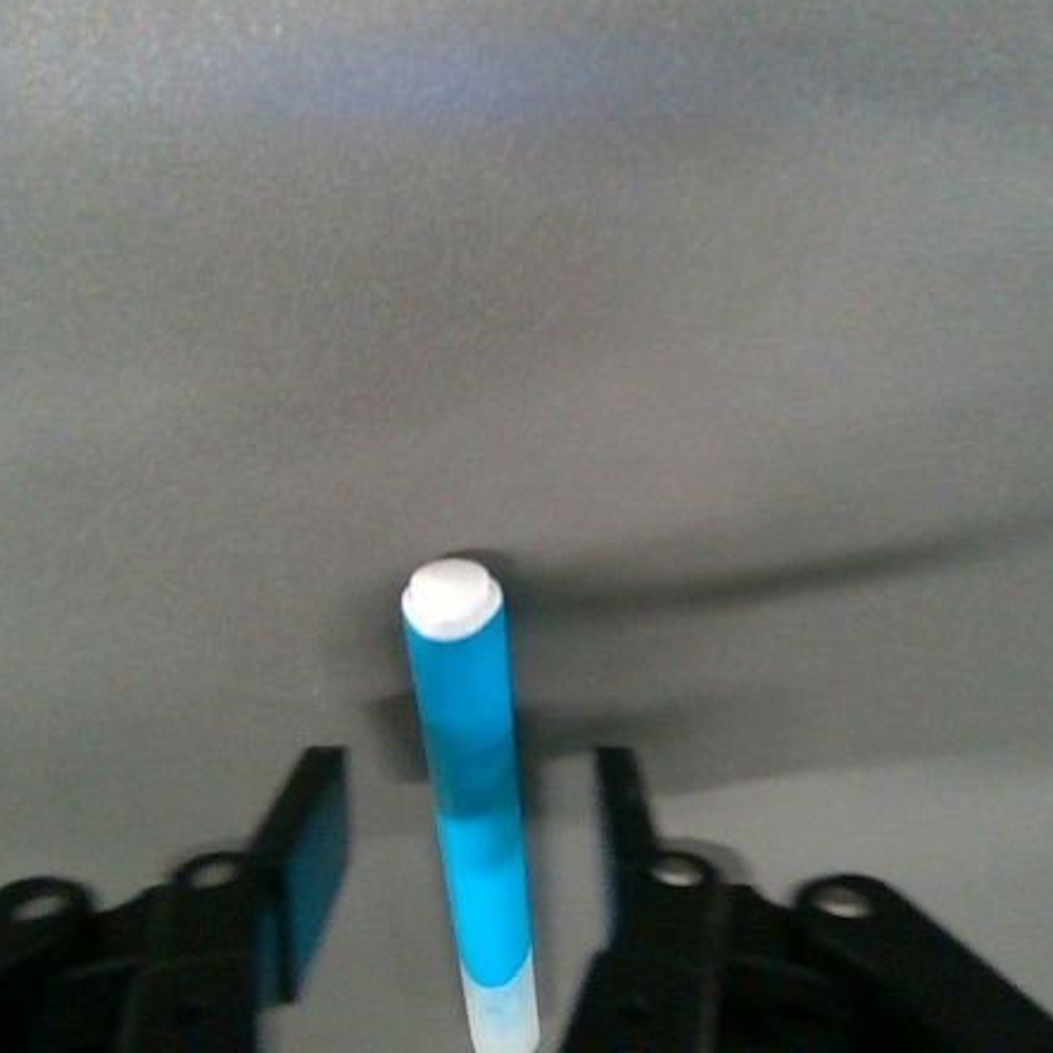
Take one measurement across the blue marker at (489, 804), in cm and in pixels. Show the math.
Real size: about 1.4 cm
Edge pixels: (437, 811), (522, 801)
Size in pixels = sqrt((522 - 437)^2 + (811 - 801)^2) = 86 px
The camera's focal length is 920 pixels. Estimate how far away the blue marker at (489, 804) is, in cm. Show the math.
Depth = focal length * real size / size in pixels = 920 * 1.4 / 86 = 15.0 cm
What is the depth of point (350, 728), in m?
0.154
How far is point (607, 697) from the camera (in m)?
0.146
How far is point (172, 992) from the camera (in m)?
0.087
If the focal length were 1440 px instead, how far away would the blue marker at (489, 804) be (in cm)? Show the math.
Depth = focal length * real size / size in pixels = 1440 * 1.4 / 86 = 23.4 cm
